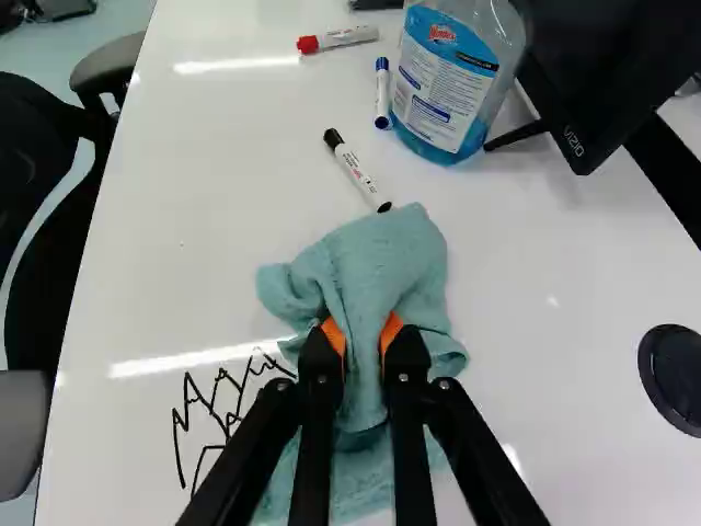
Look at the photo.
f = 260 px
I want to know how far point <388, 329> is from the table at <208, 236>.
207 mm
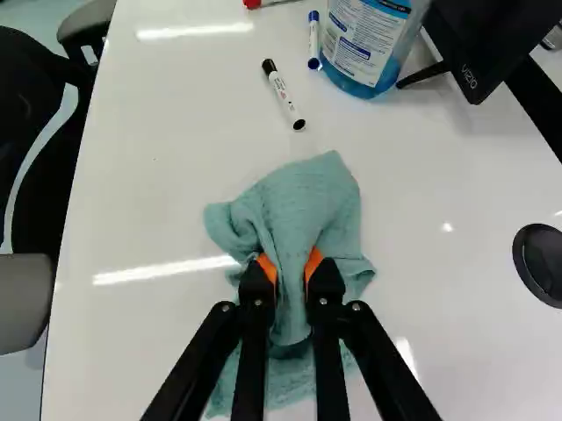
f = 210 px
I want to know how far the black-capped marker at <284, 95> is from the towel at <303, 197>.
196 mm
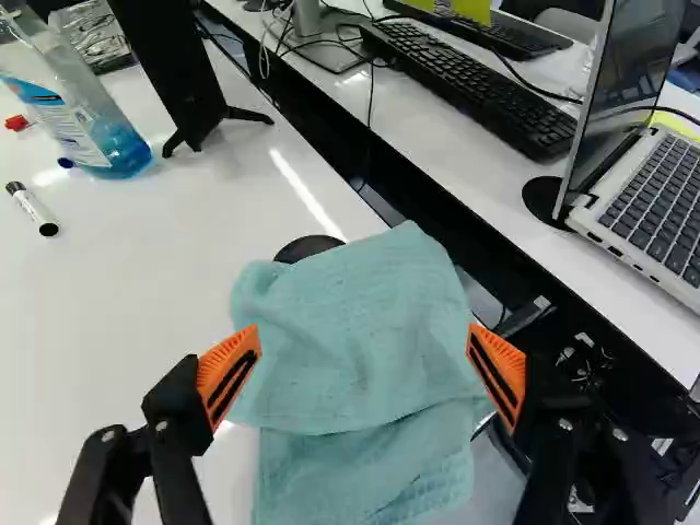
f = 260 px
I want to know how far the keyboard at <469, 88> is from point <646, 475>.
456 mm
